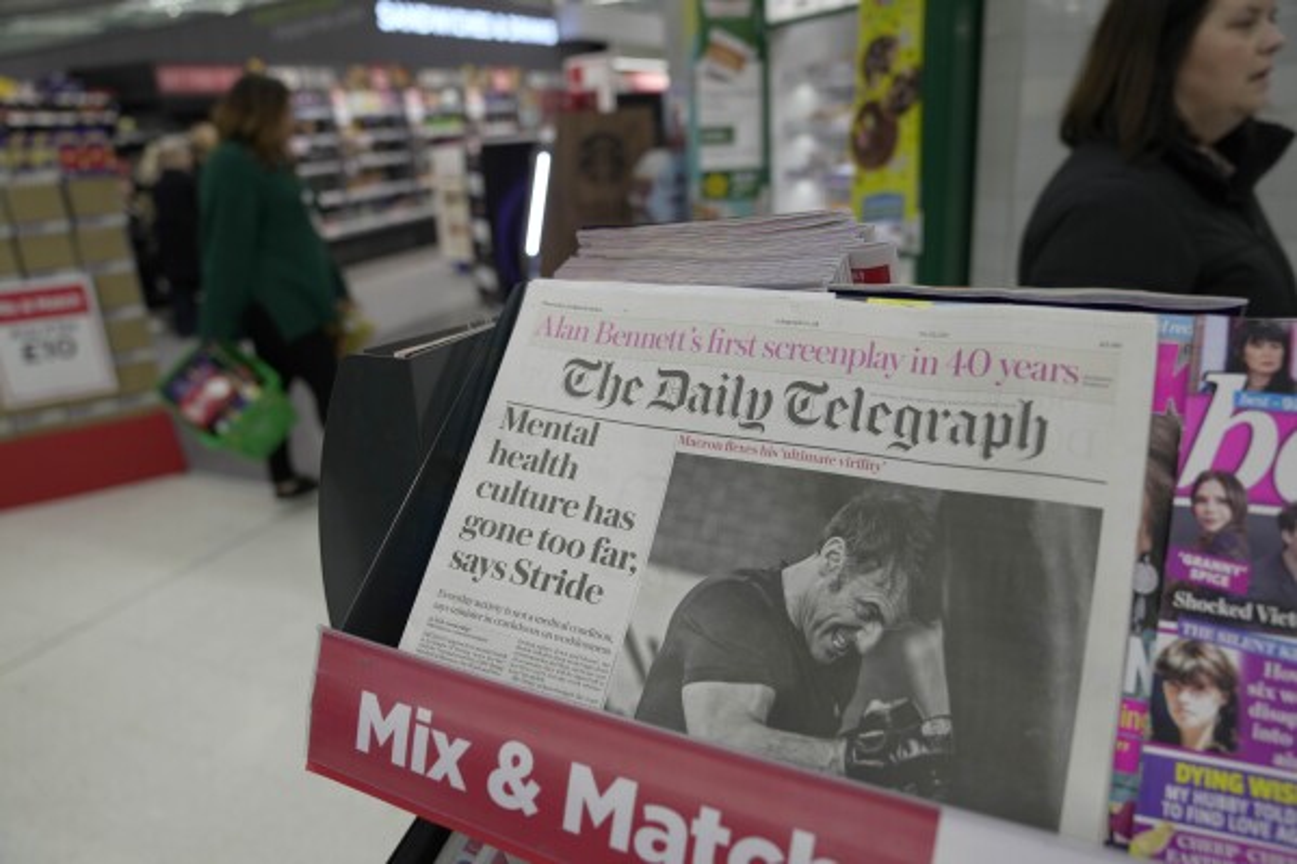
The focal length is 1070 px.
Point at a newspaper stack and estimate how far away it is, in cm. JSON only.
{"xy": [737, 254], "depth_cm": 103.1}
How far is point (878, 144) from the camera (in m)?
3.922
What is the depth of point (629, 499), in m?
0.917
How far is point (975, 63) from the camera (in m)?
3.559
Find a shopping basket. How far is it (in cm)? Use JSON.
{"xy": [230, 401], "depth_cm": 378.0}
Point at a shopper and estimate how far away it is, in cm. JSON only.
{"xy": [265, 252], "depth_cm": 385.0}
